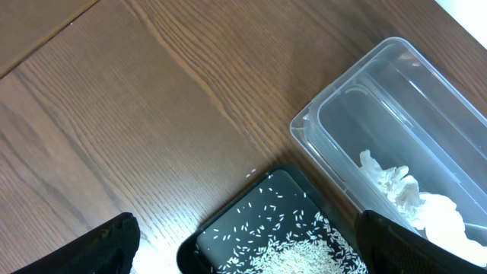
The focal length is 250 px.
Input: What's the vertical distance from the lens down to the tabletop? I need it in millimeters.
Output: 351 millimeters.
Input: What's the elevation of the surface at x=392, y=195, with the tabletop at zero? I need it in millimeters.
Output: 35 millimeters.
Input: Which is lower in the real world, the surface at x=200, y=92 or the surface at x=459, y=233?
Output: The surface at x=200, y=92.
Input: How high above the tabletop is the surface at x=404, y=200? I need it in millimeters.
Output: 36 millimeters.
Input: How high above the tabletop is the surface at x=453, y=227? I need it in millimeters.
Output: 44 millimeters.
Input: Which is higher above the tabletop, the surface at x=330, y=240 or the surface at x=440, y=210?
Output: The surface at x=440, y=210.
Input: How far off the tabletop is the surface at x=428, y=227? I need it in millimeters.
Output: 31 millimeters.
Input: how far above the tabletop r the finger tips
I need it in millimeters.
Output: 252 millimeters.
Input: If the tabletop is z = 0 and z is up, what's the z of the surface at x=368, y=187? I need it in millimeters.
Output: 17 millimeters.
